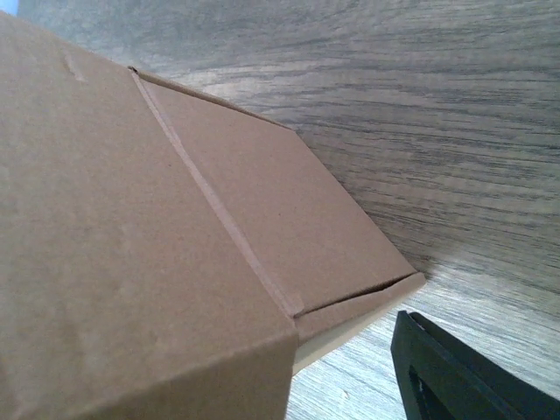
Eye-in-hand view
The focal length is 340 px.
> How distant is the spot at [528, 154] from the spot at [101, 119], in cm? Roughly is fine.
around 16 centimeters
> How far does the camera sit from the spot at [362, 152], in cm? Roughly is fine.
around 18 centimeters
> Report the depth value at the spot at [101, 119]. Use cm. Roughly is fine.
around 9 centimeters
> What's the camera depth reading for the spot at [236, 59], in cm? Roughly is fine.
around 24 centimeters
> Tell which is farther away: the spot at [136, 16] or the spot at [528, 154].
the spot at [136, 16]
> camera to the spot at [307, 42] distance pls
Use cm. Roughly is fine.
around 20 centimeters
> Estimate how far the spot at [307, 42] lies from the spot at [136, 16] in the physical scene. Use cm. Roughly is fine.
around 21 centimeters
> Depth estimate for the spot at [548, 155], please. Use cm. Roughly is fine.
around 13 centimeters
